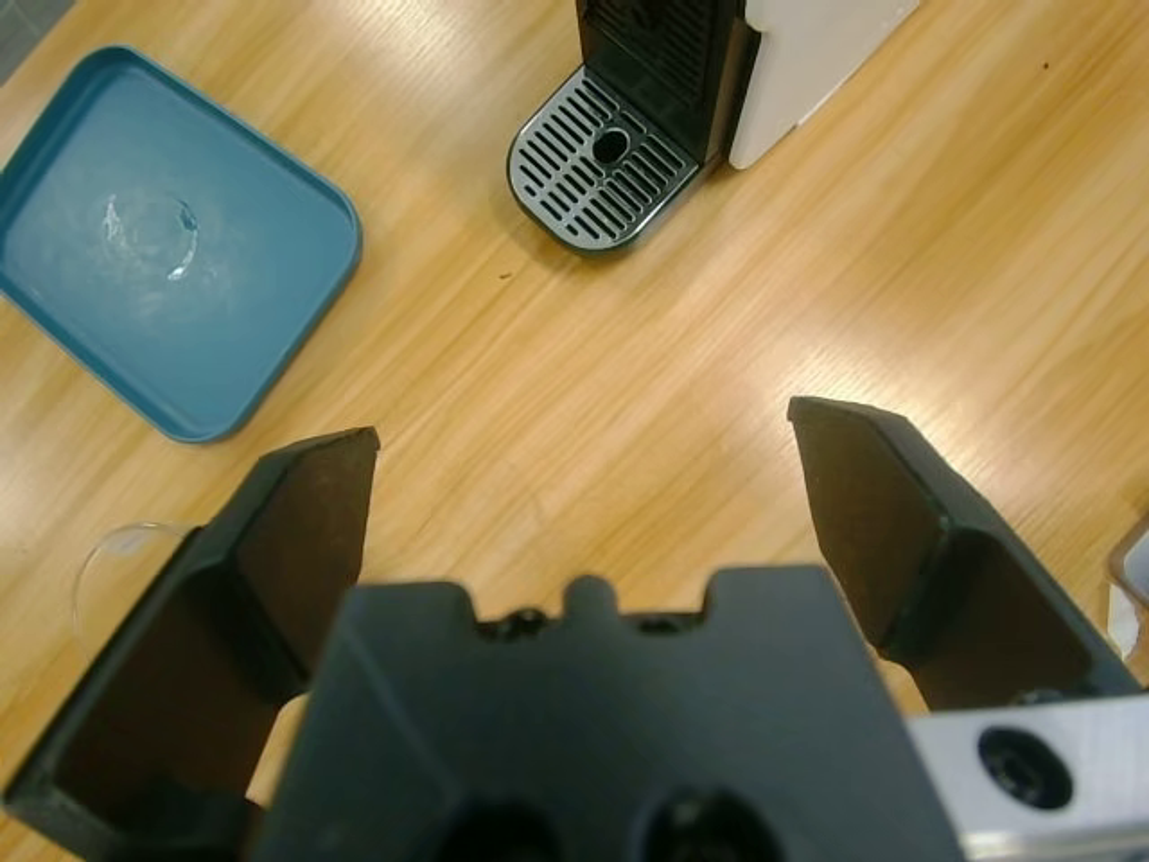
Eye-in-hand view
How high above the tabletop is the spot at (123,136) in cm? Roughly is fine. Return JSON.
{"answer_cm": 0}
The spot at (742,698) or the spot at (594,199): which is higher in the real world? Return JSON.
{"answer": "spot at (742,698)"}
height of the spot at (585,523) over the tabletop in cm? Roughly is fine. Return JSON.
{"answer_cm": 0}
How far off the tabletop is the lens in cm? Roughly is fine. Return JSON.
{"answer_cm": 29}
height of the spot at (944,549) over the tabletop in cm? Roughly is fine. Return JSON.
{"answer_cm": 21}
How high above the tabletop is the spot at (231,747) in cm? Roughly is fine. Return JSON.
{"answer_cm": 22}
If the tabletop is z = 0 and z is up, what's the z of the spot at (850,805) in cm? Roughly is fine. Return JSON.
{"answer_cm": 25}
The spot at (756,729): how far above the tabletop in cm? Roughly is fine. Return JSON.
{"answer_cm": 24}
